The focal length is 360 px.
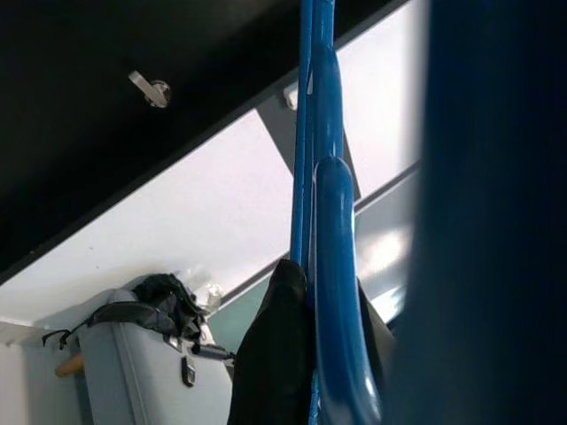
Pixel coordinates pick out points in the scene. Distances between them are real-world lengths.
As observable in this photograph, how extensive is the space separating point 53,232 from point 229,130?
493mm

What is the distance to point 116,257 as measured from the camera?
1.02m

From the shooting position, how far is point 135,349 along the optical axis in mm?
1009

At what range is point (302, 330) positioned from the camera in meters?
0.07

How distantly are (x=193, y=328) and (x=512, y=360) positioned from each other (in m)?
1.19

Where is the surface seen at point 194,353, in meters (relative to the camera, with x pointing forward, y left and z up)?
(1.228, 0.315, -0.484)

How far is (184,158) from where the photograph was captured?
90.6cm

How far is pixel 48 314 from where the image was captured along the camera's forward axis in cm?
104.2

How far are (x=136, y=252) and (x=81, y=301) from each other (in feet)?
0.77

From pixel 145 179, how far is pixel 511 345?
2.854 ft

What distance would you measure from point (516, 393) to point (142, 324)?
1.10m

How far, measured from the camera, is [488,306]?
0.494ft

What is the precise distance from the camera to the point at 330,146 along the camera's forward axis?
0.274ft

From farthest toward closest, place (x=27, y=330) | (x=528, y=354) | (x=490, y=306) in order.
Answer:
(x=27, y=330) → (x=490, y=306) → (x=528, y=354)

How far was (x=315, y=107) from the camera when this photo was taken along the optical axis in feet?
0.30

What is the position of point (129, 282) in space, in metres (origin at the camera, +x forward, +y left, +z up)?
(1.134, 0.495, -0.224)

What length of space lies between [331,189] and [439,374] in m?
0.08

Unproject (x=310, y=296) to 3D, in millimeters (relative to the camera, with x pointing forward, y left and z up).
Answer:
(79, -5, -18)

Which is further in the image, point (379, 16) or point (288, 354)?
point (379, 16)

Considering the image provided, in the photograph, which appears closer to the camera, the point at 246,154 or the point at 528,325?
the point at 528,325

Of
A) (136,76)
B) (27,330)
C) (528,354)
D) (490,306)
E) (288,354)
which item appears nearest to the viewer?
(288,354)

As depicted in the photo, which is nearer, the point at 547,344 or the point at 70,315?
the point at 547,344

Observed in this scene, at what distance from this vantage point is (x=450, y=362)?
12.7 cm
